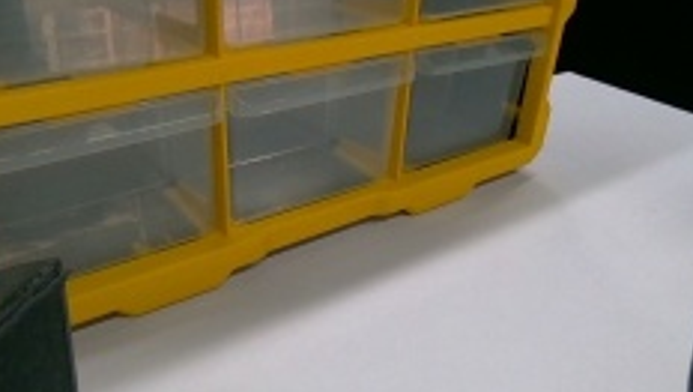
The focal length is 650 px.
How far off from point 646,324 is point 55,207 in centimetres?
29.7

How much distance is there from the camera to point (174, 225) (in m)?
0.324

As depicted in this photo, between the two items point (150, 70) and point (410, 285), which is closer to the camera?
point (150, 70)

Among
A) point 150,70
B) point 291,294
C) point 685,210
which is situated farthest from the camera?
point 685,210

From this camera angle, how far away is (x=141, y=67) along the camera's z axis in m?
0.278

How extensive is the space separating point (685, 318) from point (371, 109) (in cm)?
20.3

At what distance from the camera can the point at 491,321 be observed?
1.094ft

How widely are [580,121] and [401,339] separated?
35.6 cm

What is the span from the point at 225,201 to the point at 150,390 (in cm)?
10.3

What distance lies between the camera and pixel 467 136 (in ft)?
1.471

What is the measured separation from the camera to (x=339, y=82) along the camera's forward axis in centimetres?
34.0

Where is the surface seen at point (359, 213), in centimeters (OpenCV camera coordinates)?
(0.8, 1.1, 39.3)

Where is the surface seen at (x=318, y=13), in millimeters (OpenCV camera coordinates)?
(-15, -90, 330)

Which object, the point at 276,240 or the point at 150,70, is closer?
the point at 150,70

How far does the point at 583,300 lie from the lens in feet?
1.164

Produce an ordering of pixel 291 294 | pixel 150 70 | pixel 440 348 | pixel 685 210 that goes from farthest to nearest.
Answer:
pixel 685 210 → pixel 291 294 → pixel 440 348 → pixel 150 70

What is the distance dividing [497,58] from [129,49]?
23.1 centimetres

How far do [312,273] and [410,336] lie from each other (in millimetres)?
70

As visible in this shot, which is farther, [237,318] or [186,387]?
[237,318]

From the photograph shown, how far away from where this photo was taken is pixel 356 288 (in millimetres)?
349

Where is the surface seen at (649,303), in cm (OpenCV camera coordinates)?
(16.4, 5.9, 35.6)

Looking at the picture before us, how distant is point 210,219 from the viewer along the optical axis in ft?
1.103

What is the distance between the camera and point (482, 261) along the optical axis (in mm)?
381
